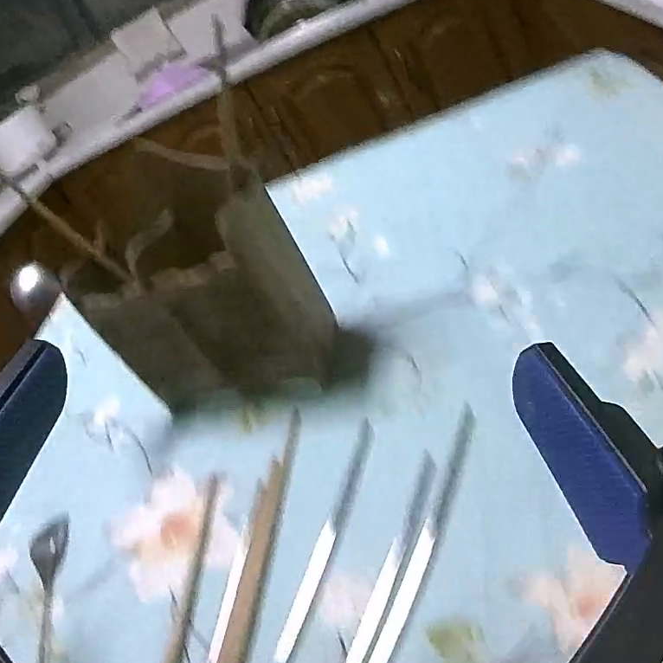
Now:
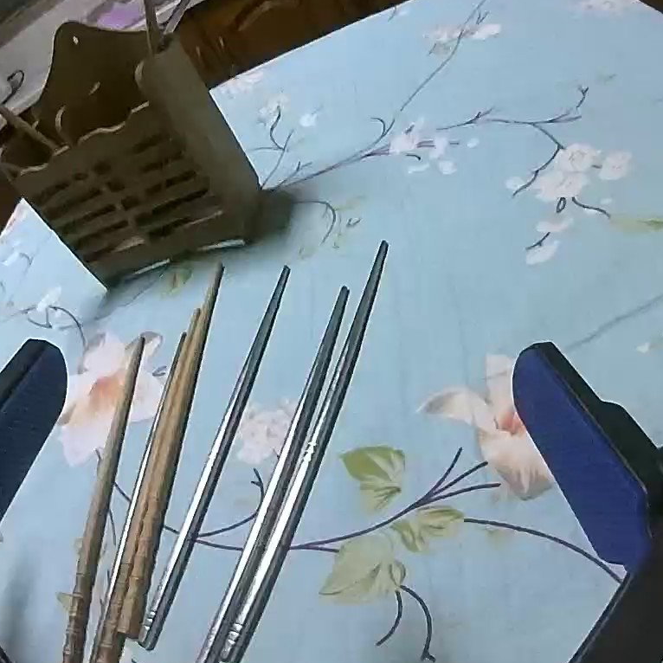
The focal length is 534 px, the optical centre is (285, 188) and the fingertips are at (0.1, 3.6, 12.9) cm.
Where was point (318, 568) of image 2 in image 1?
out of view
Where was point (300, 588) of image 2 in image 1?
out of view
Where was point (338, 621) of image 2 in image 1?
out of view
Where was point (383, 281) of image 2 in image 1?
[467, 455]
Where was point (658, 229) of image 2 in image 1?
out of view
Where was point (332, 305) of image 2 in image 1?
[415, 472]
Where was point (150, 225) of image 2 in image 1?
[222, 363]
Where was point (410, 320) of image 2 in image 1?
[494, 502]
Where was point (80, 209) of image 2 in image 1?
[150, 345]
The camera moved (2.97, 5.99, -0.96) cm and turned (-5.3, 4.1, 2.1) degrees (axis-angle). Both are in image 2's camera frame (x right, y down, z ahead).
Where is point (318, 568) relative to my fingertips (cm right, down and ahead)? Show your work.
Same point in image 1: out of view, so can't triangulate
Depth ≈ 15.2 cm
Right of the camera ≈ 1.2 cm
Down from the camera ≈ 13.3 cm
Offset = (right, down, depth) - fingertips = (1.2, 13.3, 15.2) - (0.1, 3.6, 12.9) = (1.1, 9.7, 2.3) cm
Is that point where the fingertips would close? no
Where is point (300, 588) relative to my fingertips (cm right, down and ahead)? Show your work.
Same point in image 1: out of view, so can't triangulate
Depth ≈ 14.8 cm
Right of the camera ≈ 0.5 cm
Down from the camera ≈ 14.0 cm
Offset = (right, down, depth) - fingertips = (0.5, 14.0, 14.8) - (0.1, 3.6, 12.9) = (0.4, 10.4, 1.9) cm
Is that point where the fingertips would close? no
